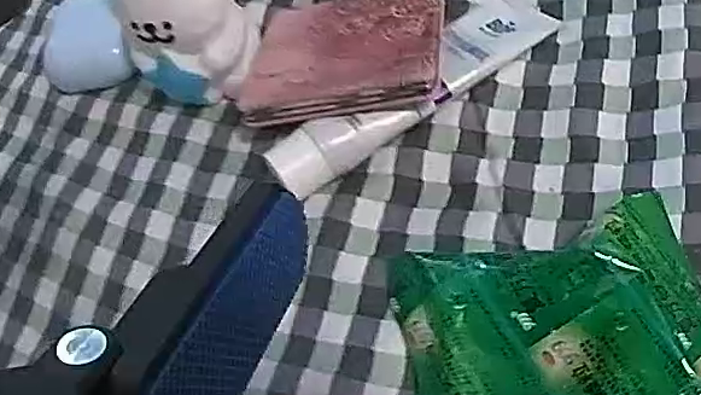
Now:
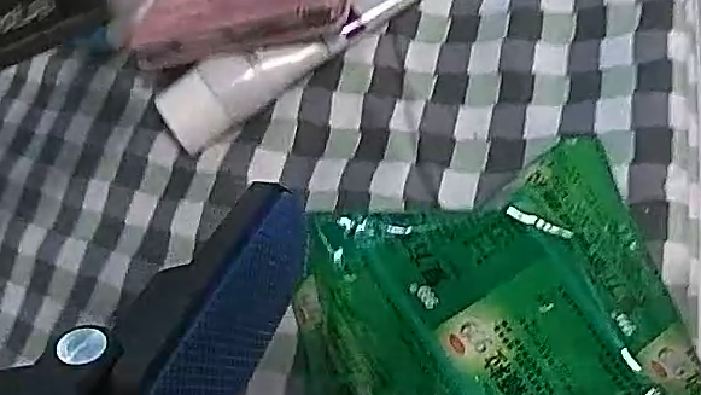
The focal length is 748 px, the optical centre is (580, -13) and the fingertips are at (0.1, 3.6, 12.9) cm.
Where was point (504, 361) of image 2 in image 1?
[588, 371]
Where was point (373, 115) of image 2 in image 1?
[461, 171]
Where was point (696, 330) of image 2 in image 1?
out of view
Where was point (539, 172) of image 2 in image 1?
[615, 220]
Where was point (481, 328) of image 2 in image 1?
[569, 345]
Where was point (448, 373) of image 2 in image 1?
[541, 382]
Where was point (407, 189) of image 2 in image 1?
[495, 233]
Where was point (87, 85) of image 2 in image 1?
[184, 136]
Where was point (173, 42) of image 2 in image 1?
[283, 105]
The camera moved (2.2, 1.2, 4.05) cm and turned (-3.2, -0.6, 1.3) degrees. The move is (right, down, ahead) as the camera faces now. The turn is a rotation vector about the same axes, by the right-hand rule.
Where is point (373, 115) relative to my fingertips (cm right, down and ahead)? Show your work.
Match in image 1: (461, 171)
Lens distortion: small
Corrected for the turn = (461, 171) rotated by (3.2, 0.6, -1.3) degrees = (474, 130)
Shift in x = 474 - 373 = 101 px
Pixels from centre = 474 - 580 = -106 px
Depth = (focal length * move right - pixels from centre * move ahead) / shift = (748 * 2.2 - (-106) * 4.05) / 101 = (1645.6 - (-429.3)) / 101 = 2074.9 / 101 = 20.5 cm
Right of the camera: about -5.9 cm
Down from the camera: about 3.6 cm
From the fingertips = (right, down, depth) - fingertips = (-5.9, 3.6, 20.5) - (0.1, 3.6, 12.9) = (-6.0, 0.0, 7.6) cm
Is that point where the fingertips would close? no
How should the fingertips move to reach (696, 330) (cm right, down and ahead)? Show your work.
Match in image 1: out of view, so can't triangulate
Depth by eye: about 15.5 cm
Right of the camera: about 2.6 cm
Down from the camera: about 7.7 cm
From the fingertips = (right, down, depth) - fingertips = (2.6, 7.7, 15.5) - (0.1, 3.6, 12.9) = (2.5, 4.1, 2.6) cm
Is that point where the fingertips would close? no
